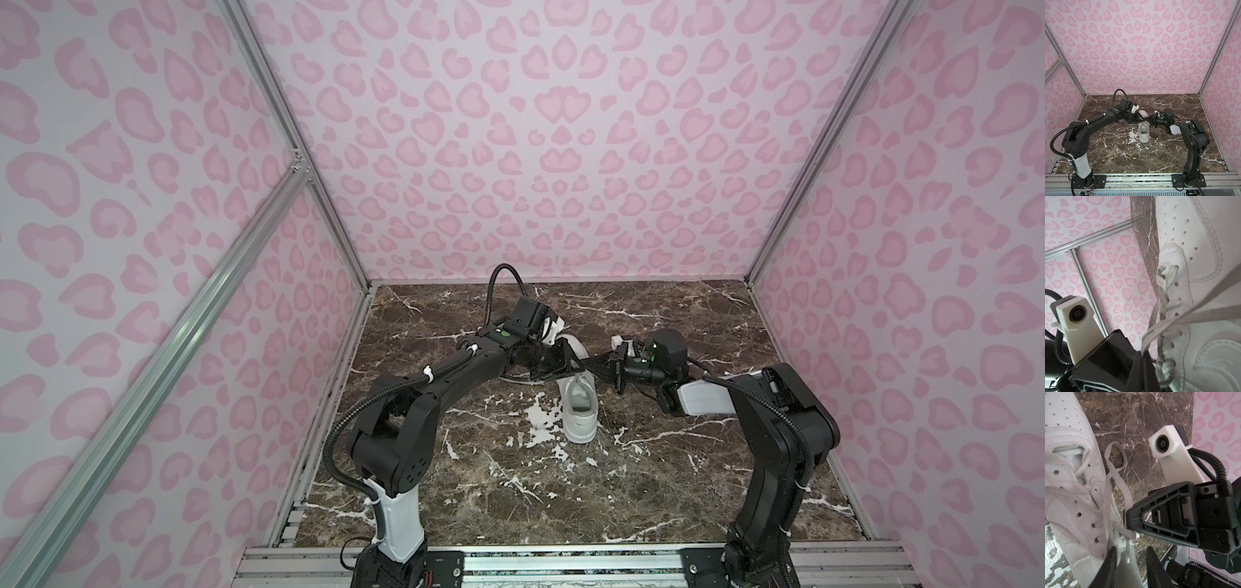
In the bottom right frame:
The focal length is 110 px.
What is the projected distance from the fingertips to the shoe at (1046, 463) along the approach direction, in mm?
Counting only the direction the gripper points, the shoe at (1046, 463) is ahead of the jaw tips by 29 millimeters.

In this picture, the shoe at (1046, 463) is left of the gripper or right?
To grasp the shoe at (1046, 463), the jaws have to slide left.

